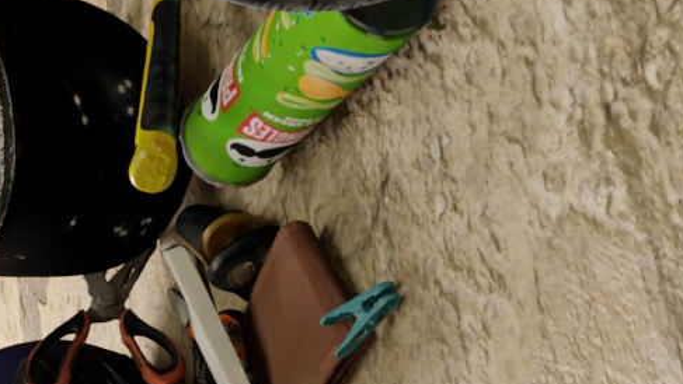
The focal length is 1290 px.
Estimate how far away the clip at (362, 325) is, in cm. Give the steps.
Edges: (323, 325), (394, 282)
Physical size across the line of sight ≈ 4.8 cm
Size in pixels = √((394 - 323)² + (325 - 282)²) = 83 px
Distance = focal length · physical size / size in pixels = 1290 · 4.8 / 83 = 74.6 cm
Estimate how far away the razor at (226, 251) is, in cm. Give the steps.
Edges: (173, 227), (264, 262)
Physical size across the line of sight ≈ 7.1 cm
Size in pixels = √((264 - 173)² + (262 - 227)²) = 97 px
Distance = focal length · physical size / size in pixels = 1290 · 7.1 / 97 = 94.4 cm
